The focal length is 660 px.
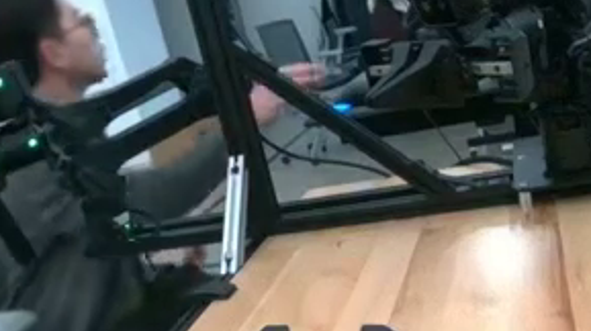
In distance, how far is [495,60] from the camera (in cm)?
57.0

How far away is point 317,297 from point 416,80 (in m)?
0.22

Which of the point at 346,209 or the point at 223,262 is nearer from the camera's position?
the point at 223,262

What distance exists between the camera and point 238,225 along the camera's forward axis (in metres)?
0.78

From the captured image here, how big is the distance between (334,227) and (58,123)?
1.180ft

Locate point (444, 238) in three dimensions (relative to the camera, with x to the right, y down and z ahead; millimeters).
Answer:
(155, 77, 696)

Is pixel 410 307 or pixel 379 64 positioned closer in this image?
pixel 410 307

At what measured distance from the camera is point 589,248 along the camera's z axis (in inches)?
23.16

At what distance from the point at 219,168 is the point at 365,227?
0.759ft

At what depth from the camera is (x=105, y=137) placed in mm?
849

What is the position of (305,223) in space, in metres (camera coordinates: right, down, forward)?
(0.012, 0.074, 0.827)

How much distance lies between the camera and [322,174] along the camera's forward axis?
0.97 metres

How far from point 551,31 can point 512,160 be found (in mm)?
202

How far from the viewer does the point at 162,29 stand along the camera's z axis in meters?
5.36

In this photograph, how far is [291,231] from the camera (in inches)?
32.75

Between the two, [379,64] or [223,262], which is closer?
[379,64]

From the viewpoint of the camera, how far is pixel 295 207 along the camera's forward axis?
2.842 ft

